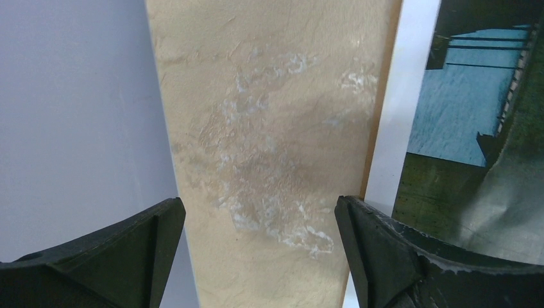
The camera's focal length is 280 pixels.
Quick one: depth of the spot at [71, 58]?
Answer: Roughly 0.19m.
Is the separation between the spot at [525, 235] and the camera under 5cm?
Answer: Nope.
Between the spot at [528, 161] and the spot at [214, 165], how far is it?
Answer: Roughly 0.17m.
